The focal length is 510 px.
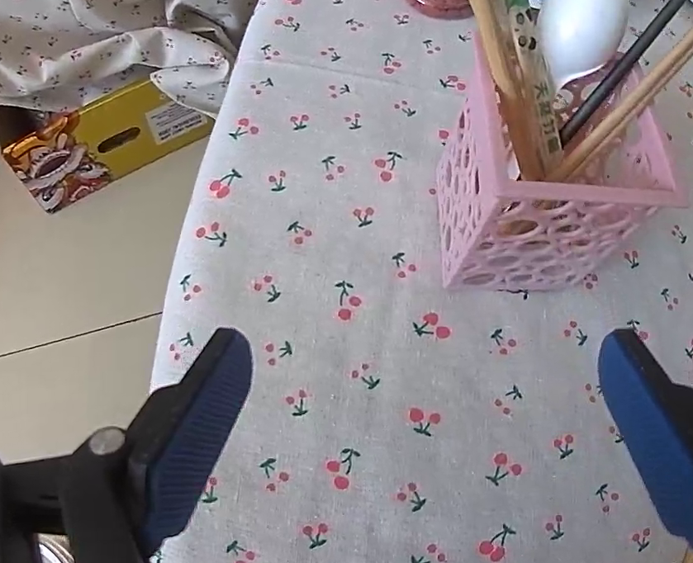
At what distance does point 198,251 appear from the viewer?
0.242 meters

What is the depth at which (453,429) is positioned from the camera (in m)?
0.215

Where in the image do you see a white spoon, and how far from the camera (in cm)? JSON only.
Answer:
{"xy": [581, 14], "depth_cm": 15.4}

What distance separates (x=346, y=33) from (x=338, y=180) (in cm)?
11.3

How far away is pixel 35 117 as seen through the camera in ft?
1.604

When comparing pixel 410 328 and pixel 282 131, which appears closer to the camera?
pixel 410 328

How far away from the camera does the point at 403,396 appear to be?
22.0 centimetres

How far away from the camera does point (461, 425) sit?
0.709ft

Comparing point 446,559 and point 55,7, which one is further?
point 55,7

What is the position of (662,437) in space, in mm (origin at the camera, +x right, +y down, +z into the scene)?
(54, 30, 74)

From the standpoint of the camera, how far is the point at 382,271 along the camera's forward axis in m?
0.242

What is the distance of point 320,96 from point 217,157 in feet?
0.226

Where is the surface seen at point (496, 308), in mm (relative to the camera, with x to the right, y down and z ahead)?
(71, 14, 237)

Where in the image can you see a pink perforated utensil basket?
[552,210]

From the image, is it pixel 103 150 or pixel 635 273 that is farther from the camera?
pixel 103 150

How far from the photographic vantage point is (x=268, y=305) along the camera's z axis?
234 mm

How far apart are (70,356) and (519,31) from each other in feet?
1.834

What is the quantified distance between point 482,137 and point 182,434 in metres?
0.134

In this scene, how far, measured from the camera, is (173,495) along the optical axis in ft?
0.253
